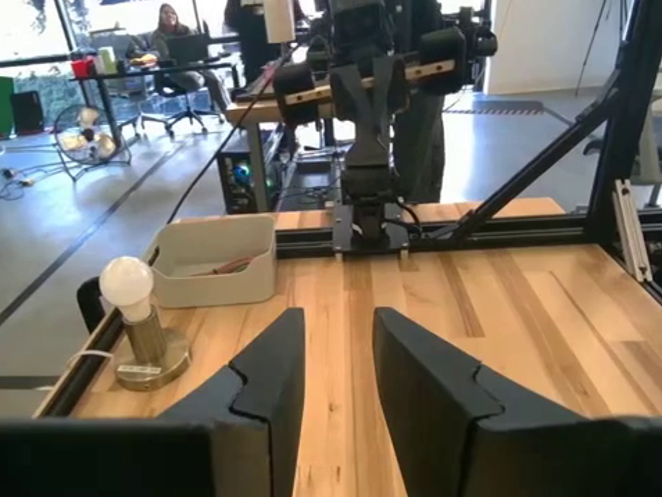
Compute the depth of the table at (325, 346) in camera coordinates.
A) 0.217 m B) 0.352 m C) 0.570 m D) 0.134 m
C
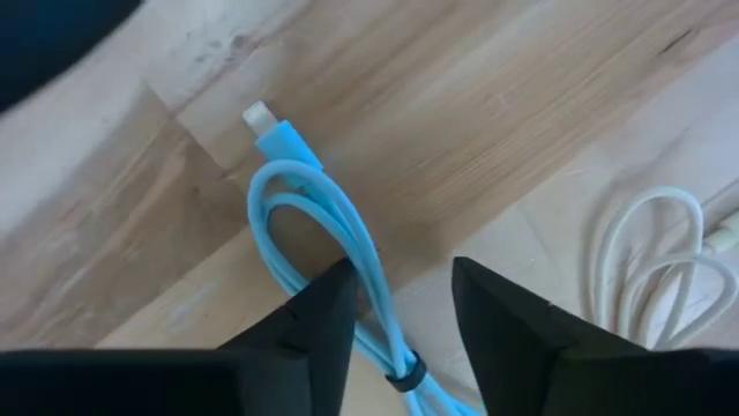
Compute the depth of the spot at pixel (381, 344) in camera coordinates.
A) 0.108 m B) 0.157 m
A
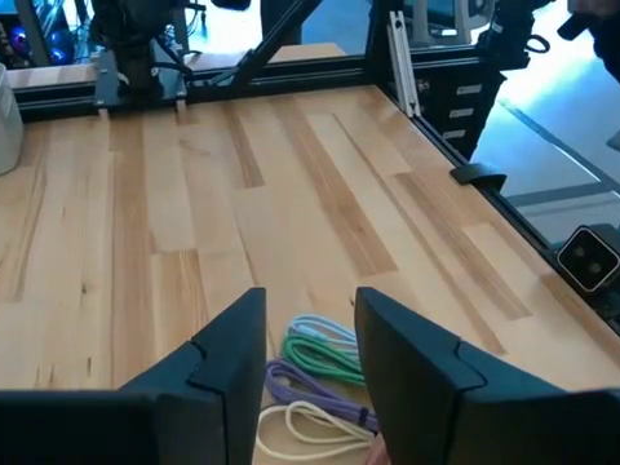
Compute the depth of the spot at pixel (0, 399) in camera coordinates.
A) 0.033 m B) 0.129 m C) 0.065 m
A
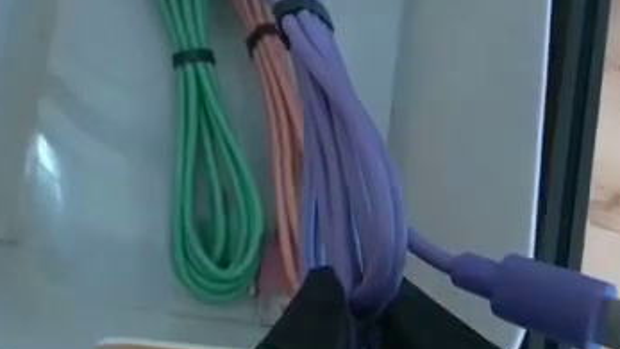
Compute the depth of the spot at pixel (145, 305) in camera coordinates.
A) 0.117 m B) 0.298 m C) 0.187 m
C
